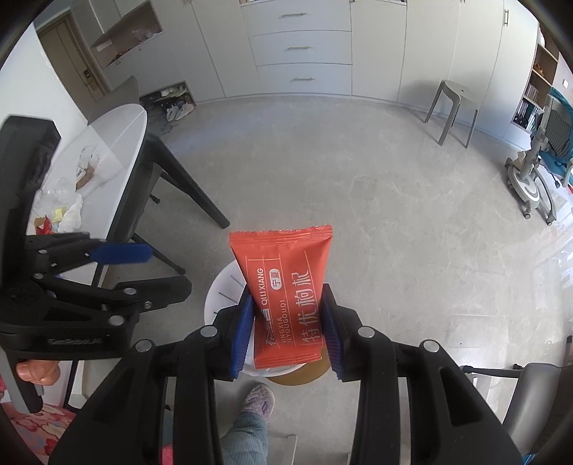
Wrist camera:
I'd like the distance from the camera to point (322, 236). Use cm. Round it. 12cm.
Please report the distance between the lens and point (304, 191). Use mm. 1180mm.
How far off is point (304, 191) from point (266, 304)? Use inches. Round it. 44in.
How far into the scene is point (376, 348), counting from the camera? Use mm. 64mm.
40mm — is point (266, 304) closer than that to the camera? No.
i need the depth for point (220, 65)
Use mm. 1485mm.
